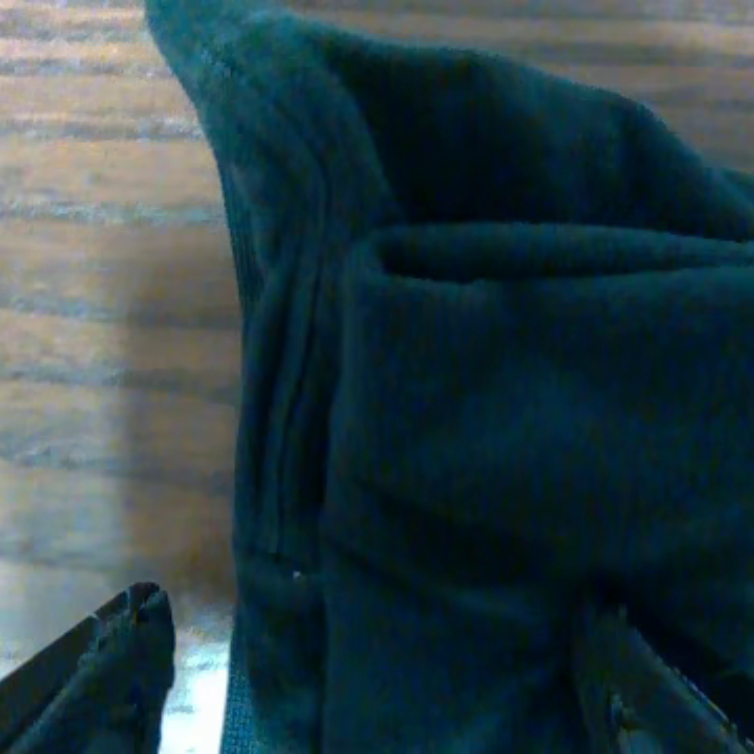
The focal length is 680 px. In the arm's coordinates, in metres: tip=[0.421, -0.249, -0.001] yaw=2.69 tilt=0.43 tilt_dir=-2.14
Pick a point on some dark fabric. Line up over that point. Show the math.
Dark fabric: pixel (646, 375)
Going straight down, the gripper lands at: (366, 612)
Gap right in the picture ≈ 0.038 m
Gap up in the picture ≈ 0.035 m
Picture right, in the arm's axes = (cos(yaw), sin(yaw)) = (cos(2.69), sin(2.69)) = (-0.900, 0.436)
Picture up, in the arm's axes = (-sin(yaw), cos(yaw)) = (-0.436, -0.900)
Move = gap right × picture right + gap up × picture up = 0.038 × (-0.900, 0.436) + 0.035 × (-0.436, -0.900) = (-0.049, -0.015) m
New position = tip + move = (0.421, -0.249) + (-0.049, -0.015) = (0.372, -0.264) m
Length of the move = √((-0.049)² + (-0.015)²) = 0.051 m
Lined up before the move (within 0.02 m)? 0.051 ≥ 0.02, so no
